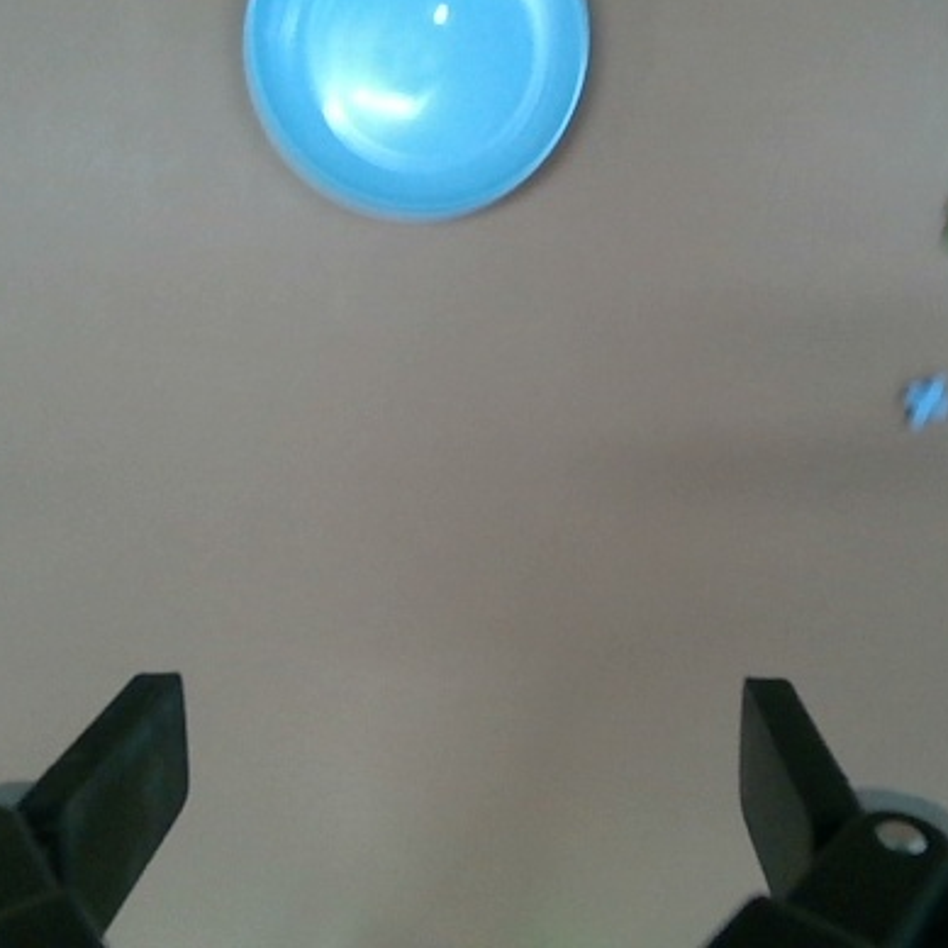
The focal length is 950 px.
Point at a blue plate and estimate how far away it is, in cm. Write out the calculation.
Location: (420, 20)
Opposite edges: (244, 38), (588, 38)
Size in the image = 588 − 244 = 344 px
Real size ≈ 20.0 cm
Distance = focal length × real size ÷ size in the image = 950 × 20.0 ÷ 344 = 55.2 cm
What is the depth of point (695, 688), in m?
0.64
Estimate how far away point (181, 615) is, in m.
0.63
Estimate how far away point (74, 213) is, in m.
0.58
